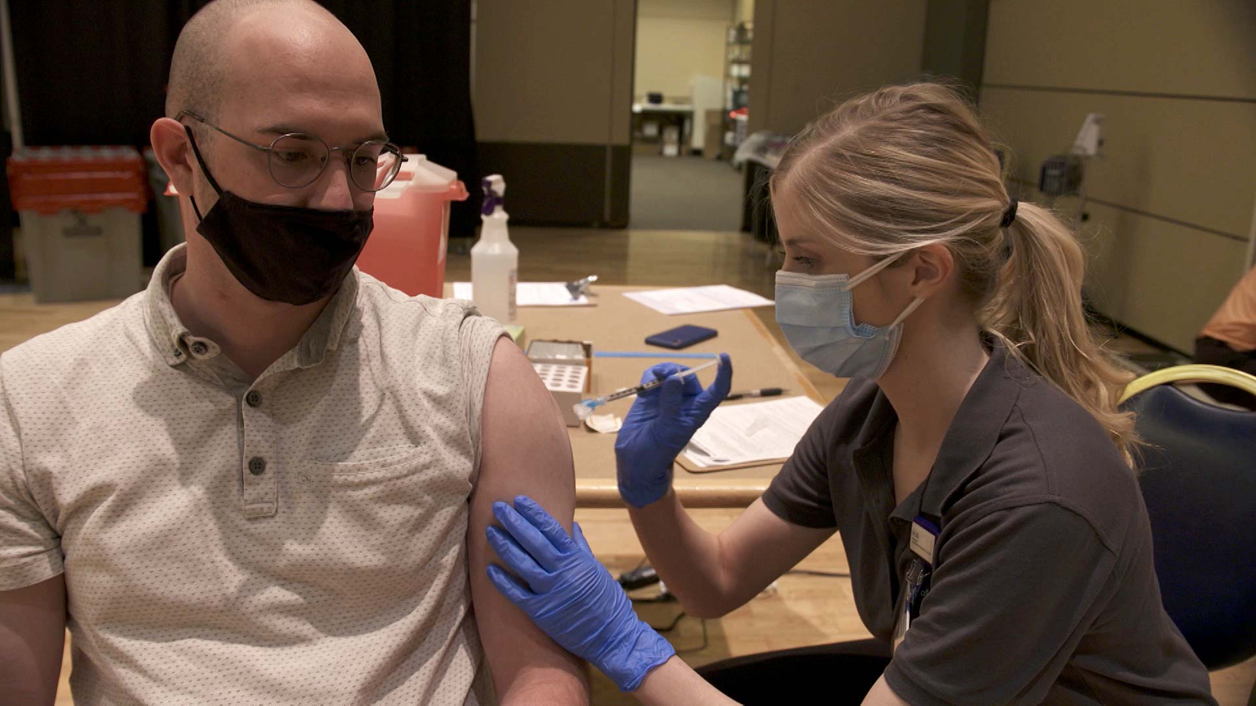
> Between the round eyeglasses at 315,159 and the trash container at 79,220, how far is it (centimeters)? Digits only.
300.3
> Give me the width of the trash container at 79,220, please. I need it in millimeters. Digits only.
408
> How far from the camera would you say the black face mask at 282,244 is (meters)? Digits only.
1.028
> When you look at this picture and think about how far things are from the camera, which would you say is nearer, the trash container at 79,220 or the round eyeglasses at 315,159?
round eyeglasses
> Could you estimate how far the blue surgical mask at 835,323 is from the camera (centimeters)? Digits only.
119.3
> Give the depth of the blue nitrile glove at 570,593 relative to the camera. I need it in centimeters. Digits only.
110.4
